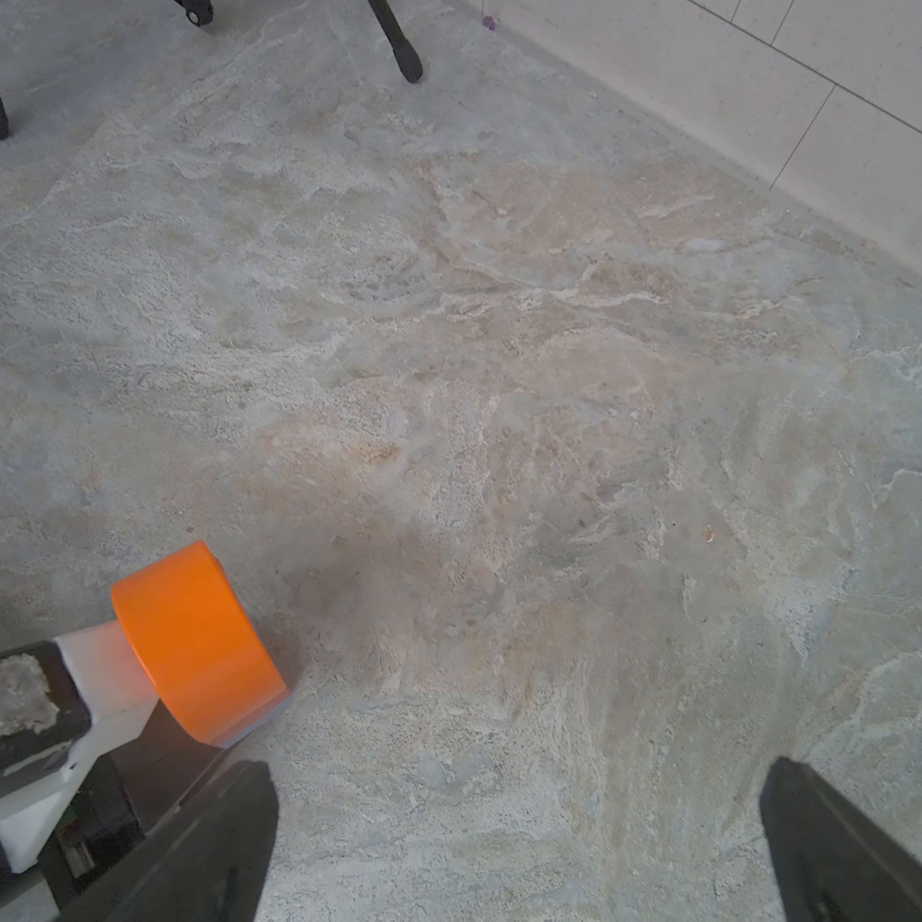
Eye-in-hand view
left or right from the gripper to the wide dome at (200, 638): left
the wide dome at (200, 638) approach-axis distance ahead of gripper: 9 centimeters
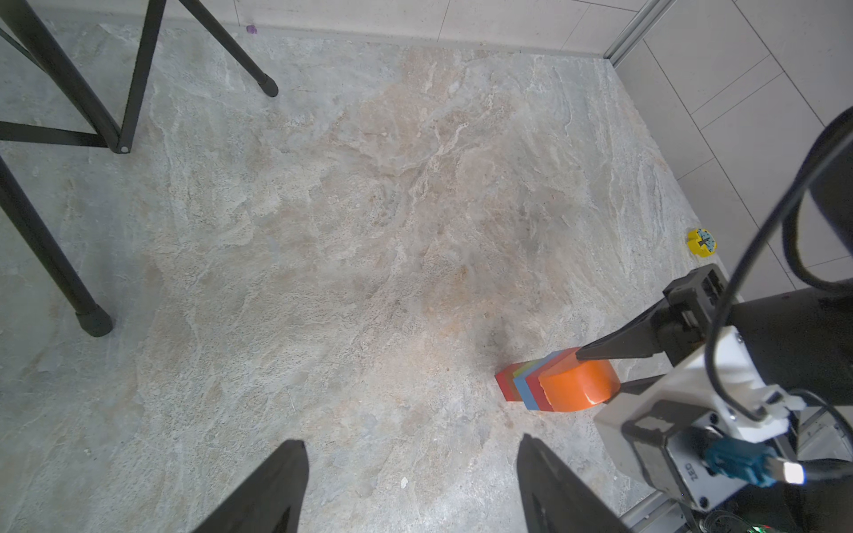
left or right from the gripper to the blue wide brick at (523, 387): right
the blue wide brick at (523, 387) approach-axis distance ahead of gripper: 17 centimeters
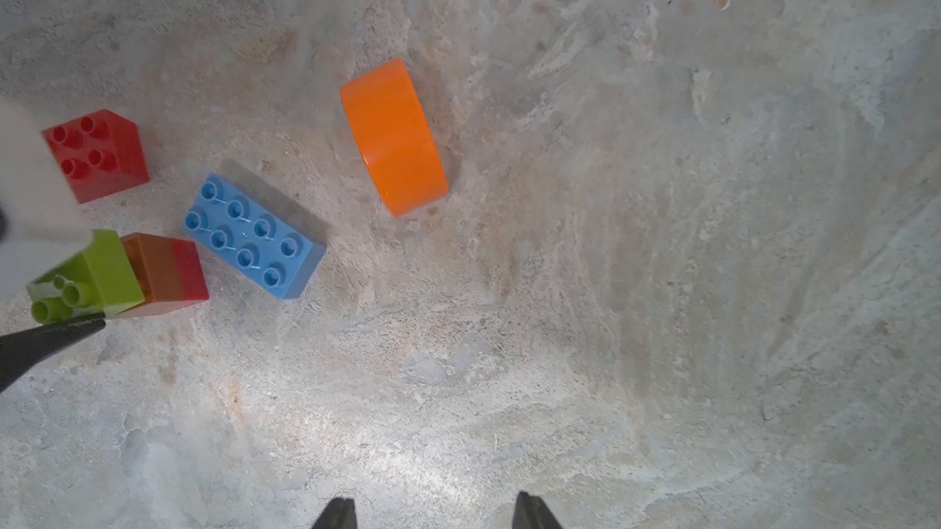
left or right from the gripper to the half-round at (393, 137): left
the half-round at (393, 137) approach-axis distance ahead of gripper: 12 centimeters
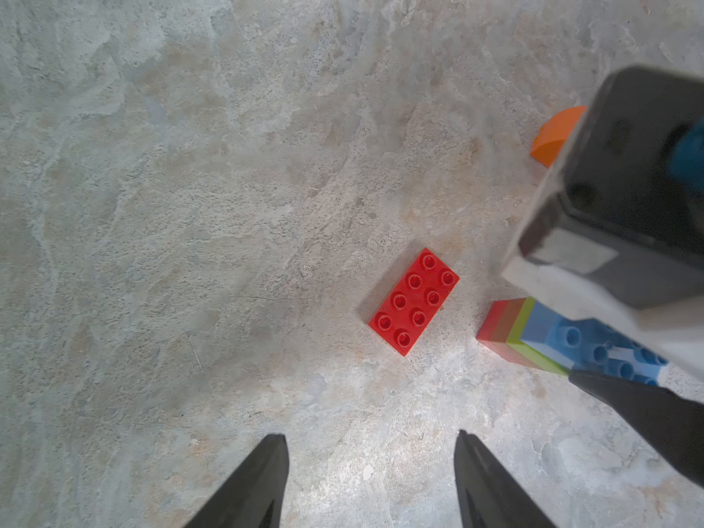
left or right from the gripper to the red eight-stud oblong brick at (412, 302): right
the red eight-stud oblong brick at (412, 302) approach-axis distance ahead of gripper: 10 centimeters
